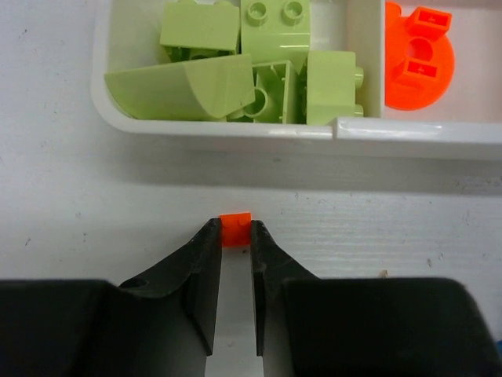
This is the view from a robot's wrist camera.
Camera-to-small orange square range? ~15.0 centimeters.
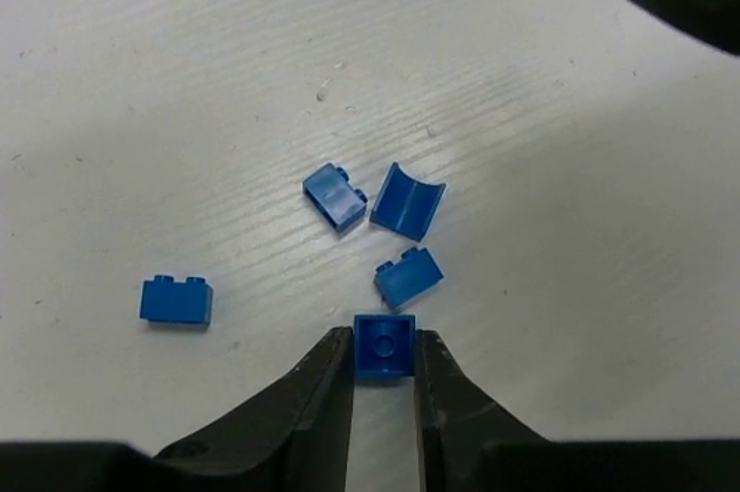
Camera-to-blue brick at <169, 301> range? ~14.6 centimeters.
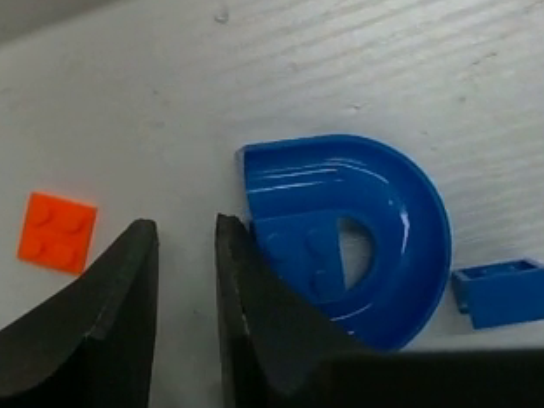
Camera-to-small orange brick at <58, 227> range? ~16.0 centimeters.
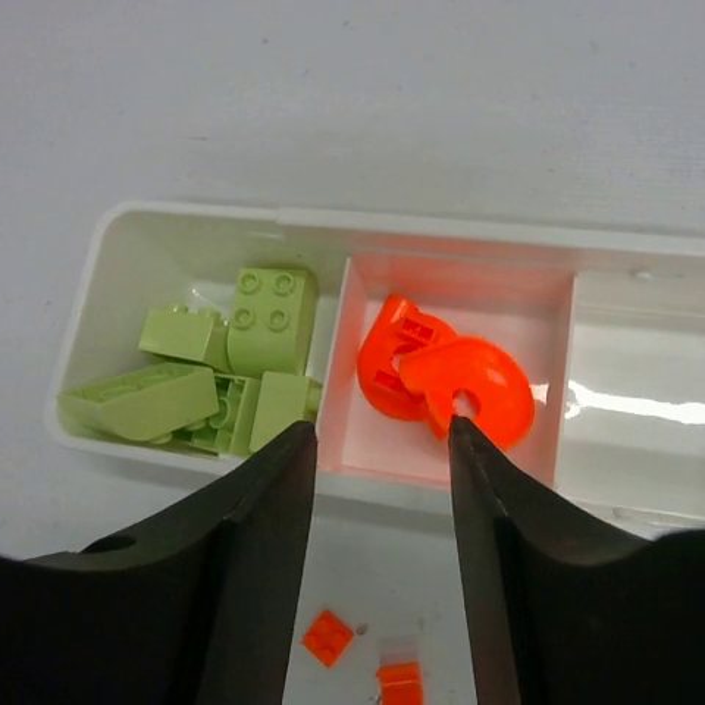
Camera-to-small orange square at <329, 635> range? ~23.5 centimeters.
